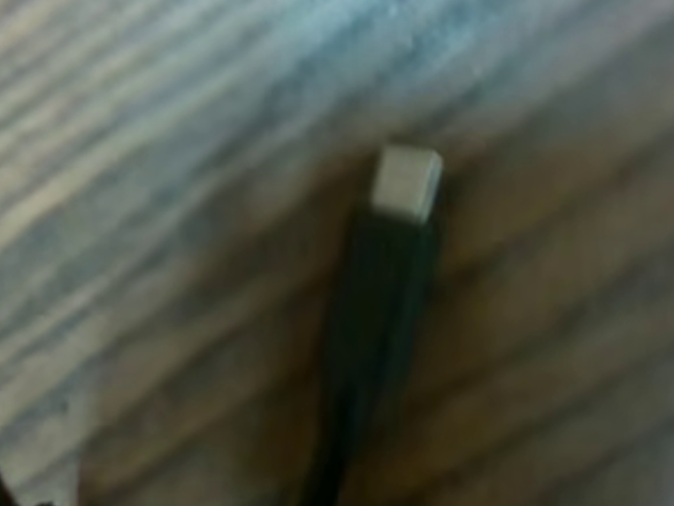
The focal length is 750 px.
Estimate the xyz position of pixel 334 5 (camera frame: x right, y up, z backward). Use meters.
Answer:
(-0.001, 0.030, -0.092)

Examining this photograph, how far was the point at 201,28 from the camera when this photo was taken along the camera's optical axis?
0.308ft

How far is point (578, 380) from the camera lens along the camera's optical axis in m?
0.095

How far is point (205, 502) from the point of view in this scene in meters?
0.101

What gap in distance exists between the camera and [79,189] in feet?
0.320

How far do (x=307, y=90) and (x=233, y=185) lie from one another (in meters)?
0.015

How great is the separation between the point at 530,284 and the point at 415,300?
1.5cm

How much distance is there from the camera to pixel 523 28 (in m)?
0.091

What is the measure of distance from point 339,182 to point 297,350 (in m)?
0.022

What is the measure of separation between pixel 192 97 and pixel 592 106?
48 millimetres

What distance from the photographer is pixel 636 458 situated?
9.5 centimetres

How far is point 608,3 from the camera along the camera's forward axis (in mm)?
90

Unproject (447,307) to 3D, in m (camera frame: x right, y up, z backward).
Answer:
(0.013, -0.007, -0.095)

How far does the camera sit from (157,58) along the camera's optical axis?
95 mm

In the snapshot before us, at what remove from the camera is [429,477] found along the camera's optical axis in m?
0.098

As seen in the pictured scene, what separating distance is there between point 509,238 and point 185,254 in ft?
0.134

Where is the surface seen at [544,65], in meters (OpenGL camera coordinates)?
(0.024, 0.022, -0.091)
